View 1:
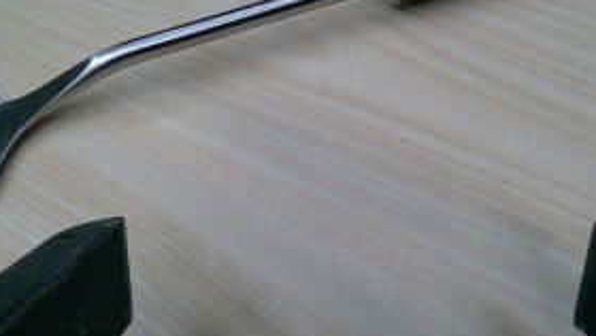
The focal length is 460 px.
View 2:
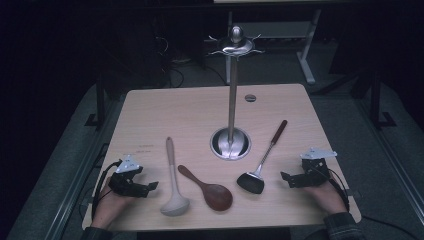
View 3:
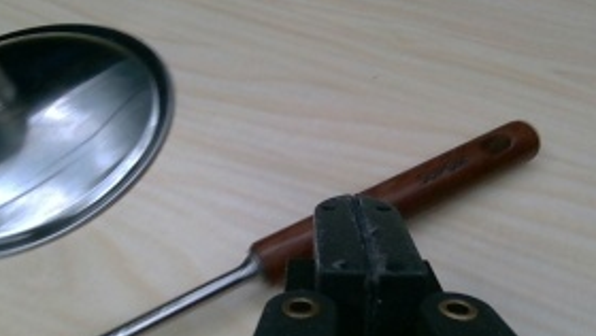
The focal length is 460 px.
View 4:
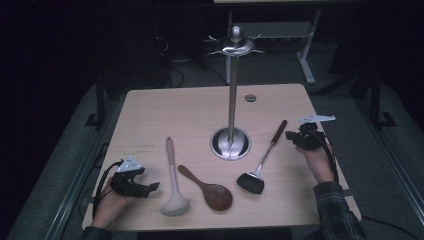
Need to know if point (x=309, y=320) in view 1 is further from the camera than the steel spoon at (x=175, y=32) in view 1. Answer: no
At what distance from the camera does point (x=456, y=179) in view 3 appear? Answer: 17.9cm
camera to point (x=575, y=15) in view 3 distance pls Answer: 25.0cm
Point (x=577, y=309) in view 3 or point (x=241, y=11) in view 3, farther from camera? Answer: point (x=241, y=11) in view 3
